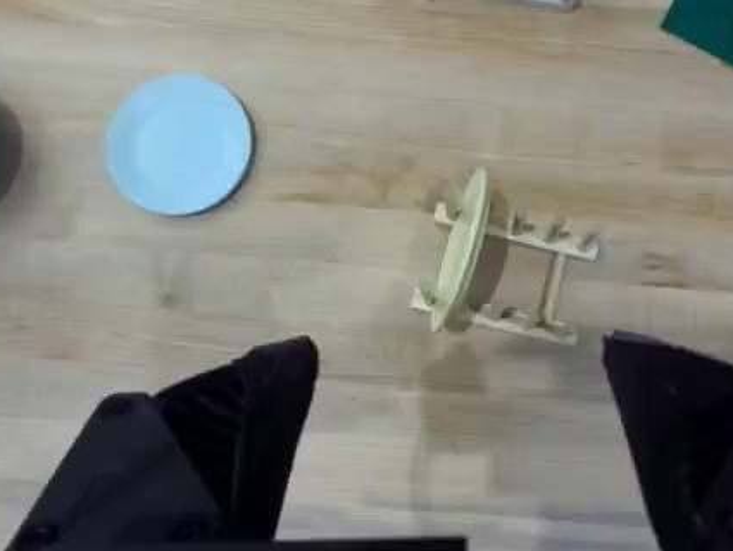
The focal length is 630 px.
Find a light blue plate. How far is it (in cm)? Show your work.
Pixel: (178, 132)
Endpoints: (107, 145), (252, 145)
Size in pixels = 252 - 107 = 145 px
True size ≈ 11.5 cm
Depth = focal length · true size / size in pixels = 630 · 11.5 / 145 = 50.0 cm
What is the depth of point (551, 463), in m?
0.470
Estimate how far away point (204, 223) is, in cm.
49.6
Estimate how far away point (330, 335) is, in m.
0.484
